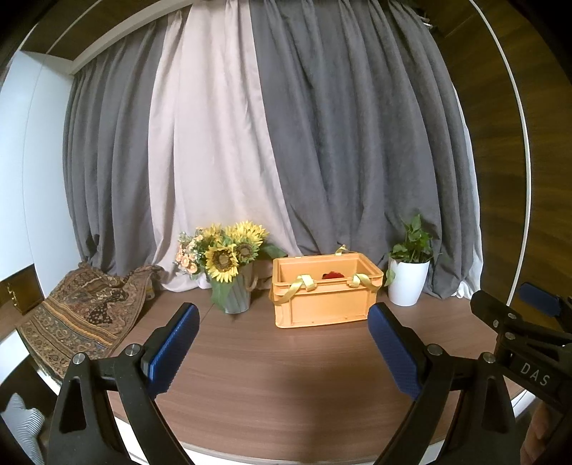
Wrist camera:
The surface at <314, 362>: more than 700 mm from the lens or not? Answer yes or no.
No.
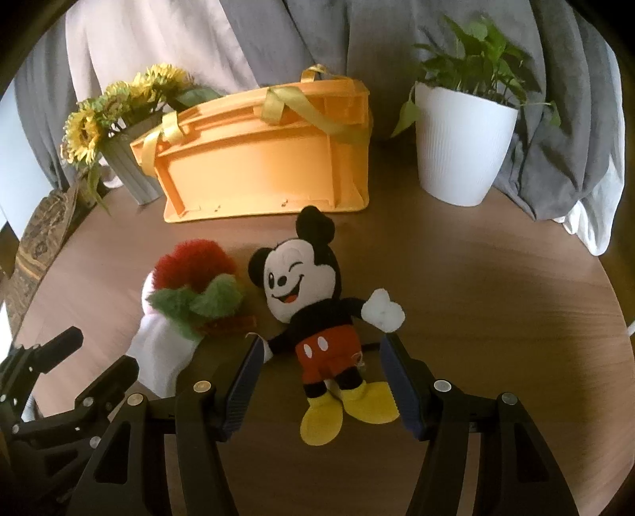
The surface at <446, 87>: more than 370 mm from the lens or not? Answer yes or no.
No.
